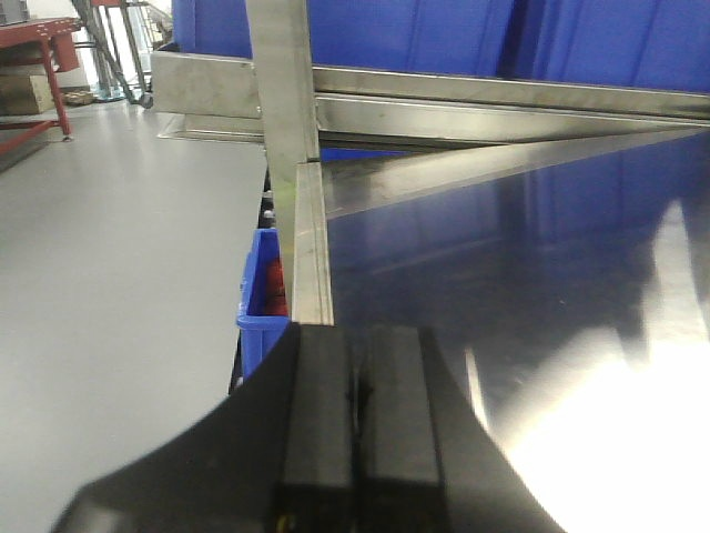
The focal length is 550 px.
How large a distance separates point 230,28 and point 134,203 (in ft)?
6.616

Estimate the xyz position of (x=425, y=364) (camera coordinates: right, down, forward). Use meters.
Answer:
(0.015, 0.021, 0.097)

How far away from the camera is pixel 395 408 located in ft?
0.280

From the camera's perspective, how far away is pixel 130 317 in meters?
1.684

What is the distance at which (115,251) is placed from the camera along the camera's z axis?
2.095 meters

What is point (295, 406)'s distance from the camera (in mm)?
85

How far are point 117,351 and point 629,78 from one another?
1387mm

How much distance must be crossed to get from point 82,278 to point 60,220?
0.636 metres

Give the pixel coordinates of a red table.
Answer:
(36, 32)

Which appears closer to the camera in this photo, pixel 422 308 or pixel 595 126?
pixel 422 308

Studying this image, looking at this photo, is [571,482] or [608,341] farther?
[608,341]

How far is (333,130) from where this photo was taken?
64.5cm

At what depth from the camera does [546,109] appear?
681mm

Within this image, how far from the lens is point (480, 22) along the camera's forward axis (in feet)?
2.398

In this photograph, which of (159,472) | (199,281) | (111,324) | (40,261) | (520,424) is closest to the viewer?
(159,472)

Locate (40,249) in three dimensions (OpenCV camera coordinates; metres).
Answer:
(-1.180, 0.022, 2.168)

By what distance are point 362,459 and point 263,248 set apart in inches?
40.15

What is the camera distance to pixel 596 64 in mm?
701
